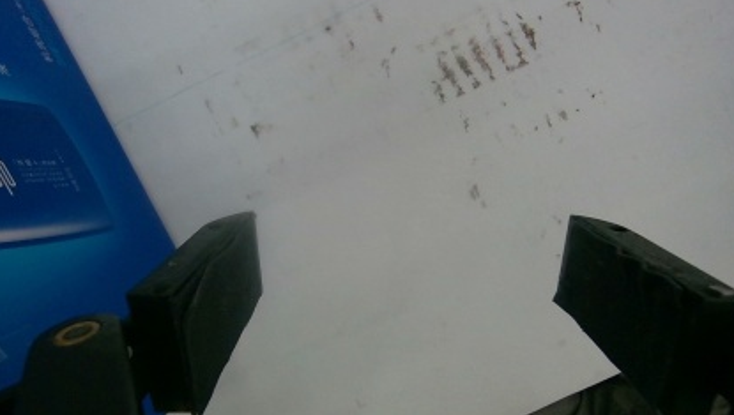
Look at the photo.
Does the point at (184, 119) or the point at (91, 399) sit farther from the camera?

The point at (184, 119) is more distant.

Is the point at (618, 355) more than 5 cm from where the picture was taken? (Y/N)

Y

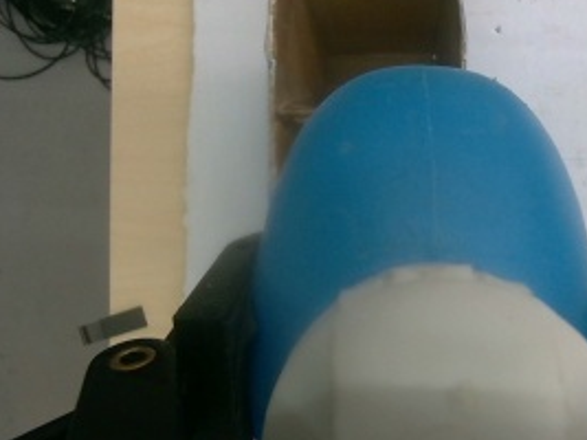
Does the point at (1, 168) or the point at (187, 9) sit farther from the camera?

The point at (1, 168) is more distant.

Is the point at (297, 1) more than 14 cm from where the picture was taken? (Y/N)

Y

